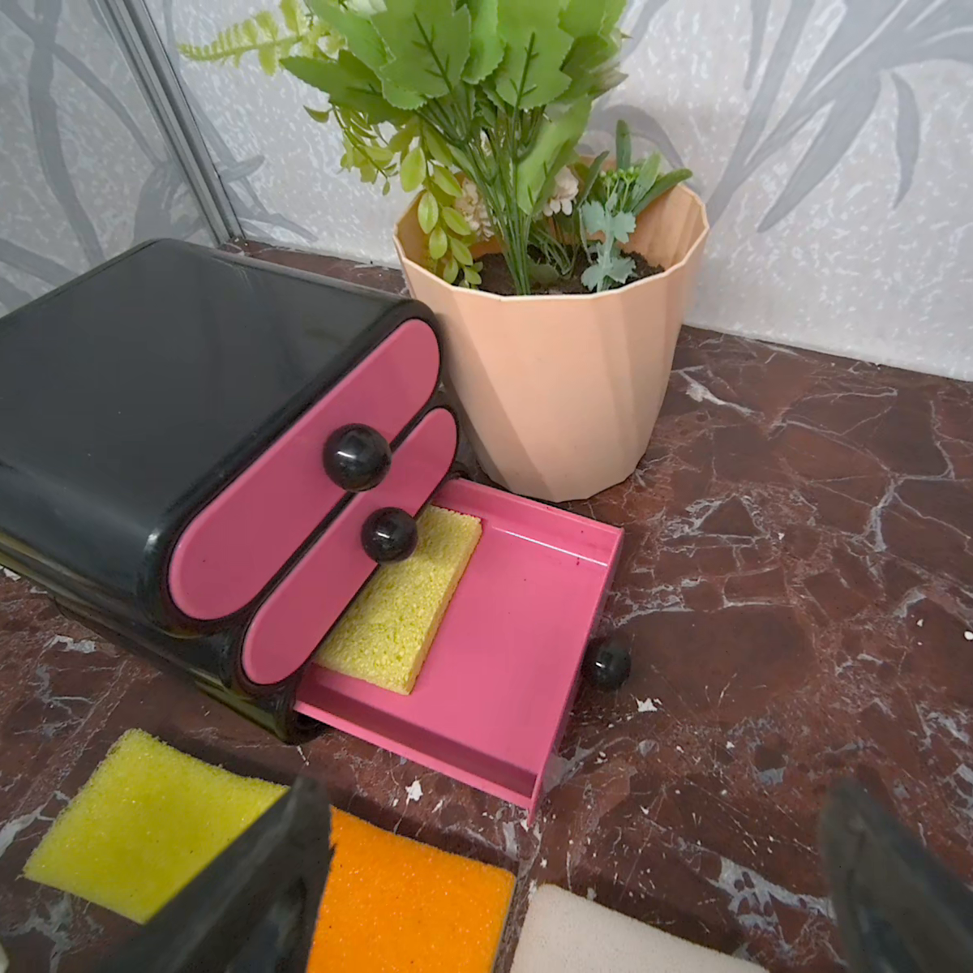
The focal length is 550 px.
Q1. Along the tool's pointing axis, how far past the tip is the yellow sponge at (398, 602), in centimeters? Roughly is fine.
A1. About 22 cm.

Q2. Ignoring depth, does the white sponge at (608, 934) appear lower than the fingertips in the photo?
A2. Yes.

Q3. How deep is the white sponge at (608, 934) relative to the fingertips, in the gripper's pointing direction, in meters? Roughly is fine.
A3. About 0.07 m.

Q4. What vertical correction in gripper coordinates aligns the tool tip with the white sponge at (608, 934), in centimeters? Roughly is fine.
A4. Down 19 cm.

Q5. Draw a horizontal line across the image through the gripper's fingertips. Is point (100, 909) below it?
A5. Yes.

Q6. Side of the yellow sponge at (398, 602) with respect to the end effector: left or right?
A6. Left.

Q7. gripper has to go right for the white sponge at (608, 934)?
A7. Yes.

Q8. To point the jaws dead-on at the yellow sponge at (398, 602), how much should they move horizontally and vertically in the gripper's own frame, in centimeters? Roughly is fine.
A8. Left 11 cm and down 13 cm.

